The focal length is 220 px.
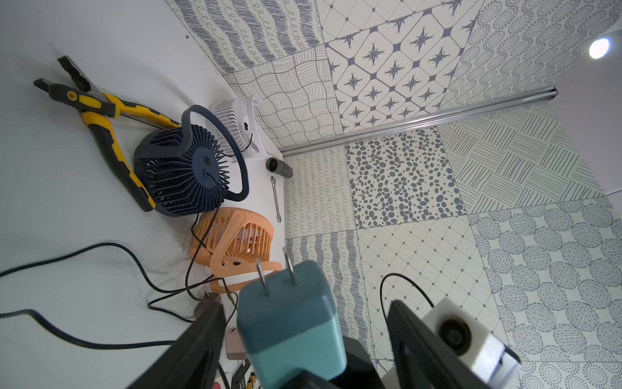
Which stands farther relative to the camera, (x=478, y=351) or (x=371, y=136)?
(x=371, y=136)

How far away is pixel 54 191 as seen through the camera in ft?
0.704

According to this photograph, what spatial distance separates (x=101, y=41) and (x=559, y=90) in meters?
1.142

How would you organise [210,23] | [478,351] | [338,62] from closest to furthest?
[478,351], [210,23], [338,62]

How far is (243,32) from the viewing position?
1.590ft

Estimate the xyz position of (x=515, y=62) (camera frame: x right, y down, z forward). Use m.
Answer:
(0.586, -0.334, 0.611)

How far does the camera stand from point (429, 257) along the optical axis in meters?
0.669

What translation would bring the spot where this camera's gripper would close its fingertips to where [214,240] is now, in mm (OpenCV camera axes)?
(-137, 19, 229)

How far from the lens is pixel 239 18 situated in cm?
45.8

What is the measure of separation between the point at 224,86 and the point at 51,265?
0.462 m

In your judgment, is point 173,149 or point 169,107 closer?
point 173,149

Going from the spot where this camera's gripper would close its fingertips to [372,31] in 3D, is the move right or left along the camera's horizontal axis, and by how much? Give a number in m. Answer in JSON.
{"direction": "right", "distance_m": 0.150}

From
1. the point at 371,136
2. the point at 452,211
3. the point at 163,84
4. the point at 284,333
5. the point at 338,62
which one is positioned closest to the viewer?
the point at 284,333

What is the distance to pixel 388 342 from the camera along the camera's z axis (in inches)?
24.92

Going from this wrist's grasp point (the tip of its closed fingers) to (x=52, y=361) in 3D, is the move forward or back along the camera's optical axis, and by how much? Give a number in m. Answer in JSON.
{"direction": "forward", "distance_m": 0.101}

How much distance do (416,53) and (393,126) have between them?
0.289 metres

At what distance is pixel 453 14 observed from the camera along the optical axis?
48.0 centimetres

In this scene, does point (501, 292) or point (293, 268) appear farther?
point (501, 292)

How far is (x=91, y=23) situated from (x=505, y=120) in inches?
41.54

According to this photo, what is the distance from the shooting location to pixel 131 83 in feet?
1.018

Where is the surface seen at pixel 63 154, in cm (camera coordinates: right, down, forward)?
(-25.1, -3.4, 22.5)

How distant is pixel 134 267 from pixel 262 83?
0.510 m

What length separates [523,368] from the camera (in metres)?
0.528

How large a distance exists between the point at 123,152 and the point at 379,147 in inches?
30.36

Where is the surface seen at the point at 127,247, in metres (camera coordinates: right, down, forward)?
(-0.223, 0.067, 0.271)

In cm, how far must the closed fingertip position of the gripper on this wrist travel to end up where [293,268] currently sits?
1.9

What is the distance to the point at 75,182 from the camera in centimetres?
23.2
